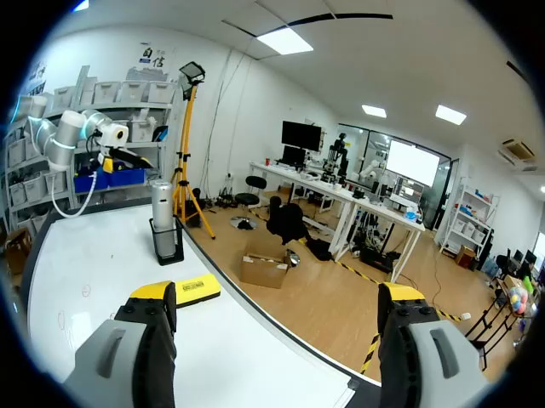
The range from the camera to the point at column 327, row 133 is 16.1 feet.
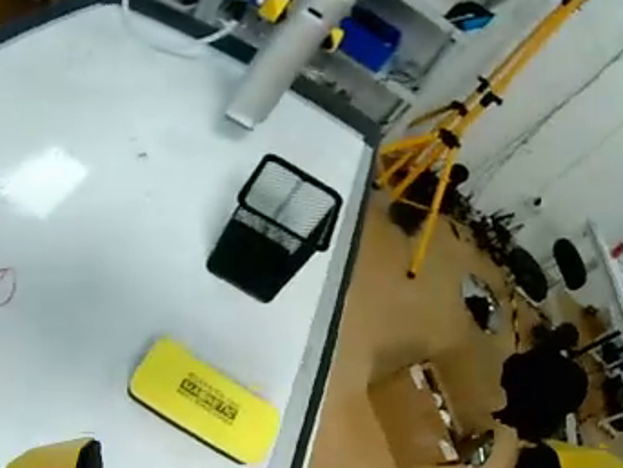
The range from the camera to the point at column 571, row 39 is 5.7 feet.
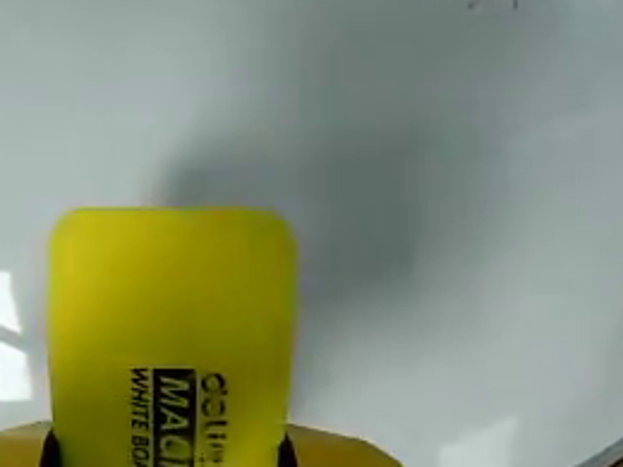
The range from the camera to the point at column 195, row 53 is 0.6 feet.
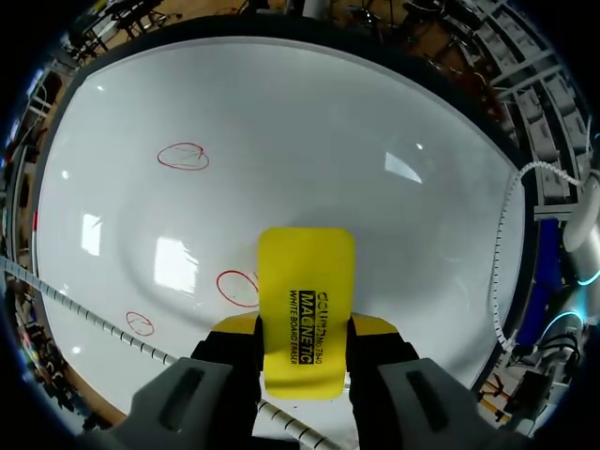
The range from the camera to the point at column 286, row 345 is 0.3 feet.
